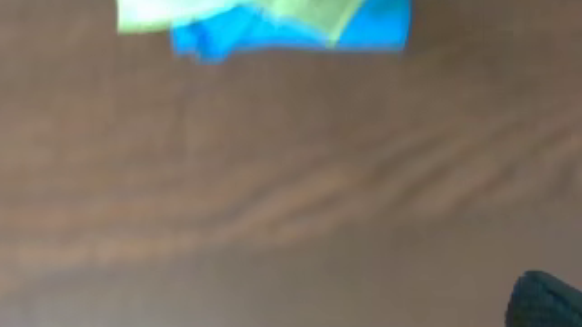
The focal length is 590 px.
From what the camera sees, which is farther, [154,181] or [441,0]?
[441,0]

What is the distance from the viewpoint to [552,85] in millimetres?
430

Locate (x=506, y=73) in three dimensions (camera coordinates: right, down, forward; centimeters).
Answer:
(15.1, -6.5, 43.0)

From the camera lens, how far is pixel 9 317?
0.377m

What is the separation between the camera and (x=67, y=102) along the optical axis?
1.332 feet

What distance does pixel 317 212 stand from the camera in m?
0.403

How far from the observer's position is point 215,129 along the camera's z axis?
40.9cm

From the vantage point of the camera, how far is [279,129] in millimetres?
412

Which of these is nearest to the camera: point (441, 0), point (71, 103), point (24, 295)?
point (24, 295)

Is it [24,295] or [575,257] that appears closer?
[24,295]

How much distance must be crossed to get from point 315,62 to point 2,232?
9.77 inches

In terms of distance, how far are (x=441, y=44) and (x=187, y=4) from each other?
0.185m

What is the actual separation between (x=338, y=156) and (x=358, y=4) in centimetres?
10.5

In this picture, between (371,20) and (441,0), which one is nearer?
(371,20)

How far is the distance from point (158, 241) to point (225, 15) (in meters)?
0.160

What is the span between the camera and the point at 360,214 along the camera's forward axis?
0.404 m

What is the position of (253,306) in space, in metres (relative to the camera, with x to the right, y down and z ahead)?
(-0.025, 0.091, 0.389)

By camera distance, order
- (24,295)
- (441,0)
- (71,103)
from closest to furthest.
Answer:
1. (24,295)
2. (71,103)
3. (441,0)

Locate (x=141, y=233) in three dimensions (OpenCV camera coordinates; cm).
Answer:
(-10.1, 4.7, 39.3)

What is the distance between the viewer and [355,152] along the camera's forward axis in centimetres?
41.2

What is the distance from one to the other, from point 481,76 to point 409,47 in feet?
0.176

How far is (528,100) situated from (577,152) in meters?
0.046

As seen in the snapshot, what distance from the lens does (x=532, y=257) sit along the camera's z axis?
15.98 inches
